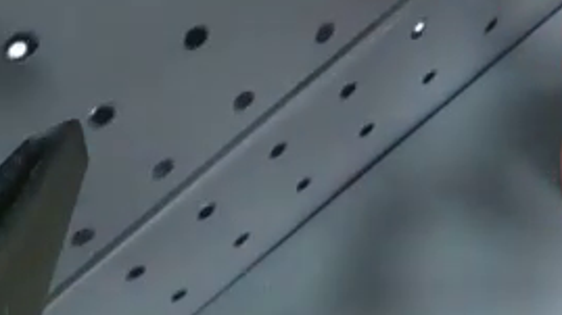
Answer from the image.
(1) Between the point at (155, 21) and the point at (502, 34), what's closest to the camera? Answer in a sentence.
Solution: Weighing the point at (155, 21) against the point at (502, 34) for camera distance, the nearer is the point at (155, 21).
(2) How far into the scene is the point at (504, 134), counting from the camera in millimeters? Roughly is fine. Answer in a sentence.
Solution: From the viewpoint of this photo, the point at (504, 134) is 210 mm away.
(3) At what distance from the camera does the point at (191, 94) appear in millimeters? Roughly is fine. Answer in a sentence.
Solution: The point at (191, 94) sits 150 mm from the camera.
